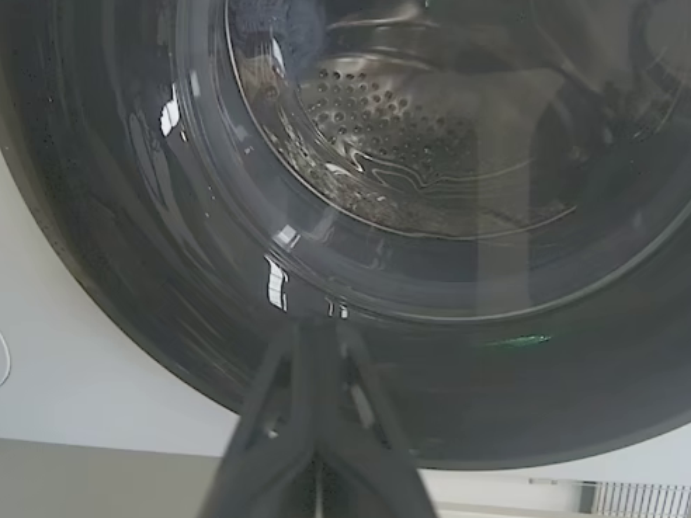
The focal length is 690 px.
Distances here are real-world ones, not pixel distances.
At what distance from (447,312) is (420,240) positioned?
44 millimetres

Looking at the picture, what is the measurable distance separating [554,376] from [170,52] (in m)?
0.273

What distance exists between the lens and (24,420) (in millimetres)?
546

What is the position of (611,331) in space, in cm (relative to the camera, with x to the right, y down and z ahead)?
(14.5, 4.0, 37.9)

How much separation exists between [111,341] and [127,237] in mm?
130

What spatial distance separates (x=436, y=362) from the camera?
40.3 cm

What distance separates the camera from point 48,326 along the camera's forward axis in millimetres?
486

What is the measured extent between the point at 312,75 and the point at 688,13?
0.191 meters

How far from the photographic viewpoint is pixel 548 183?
14.92 inches

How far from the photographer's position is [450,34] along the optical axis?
35.8 centimetres

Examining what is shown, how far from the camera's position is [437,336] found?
0.402 m

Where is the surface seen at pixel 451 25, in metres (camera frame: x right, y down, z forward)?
(0.056, -0.122, 0.356)

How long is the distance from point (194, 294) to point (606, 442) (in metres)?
0.249

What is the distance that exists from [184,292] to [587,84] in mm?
247

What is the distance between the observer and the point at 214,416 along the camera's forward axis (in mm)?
504

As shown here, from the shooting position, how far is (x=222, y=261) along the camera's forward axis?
391mm

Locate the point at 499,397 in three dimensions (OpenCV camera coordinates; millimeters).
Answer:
(88, 80, 400)

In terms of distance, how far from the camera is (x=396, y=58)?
14.49 inches
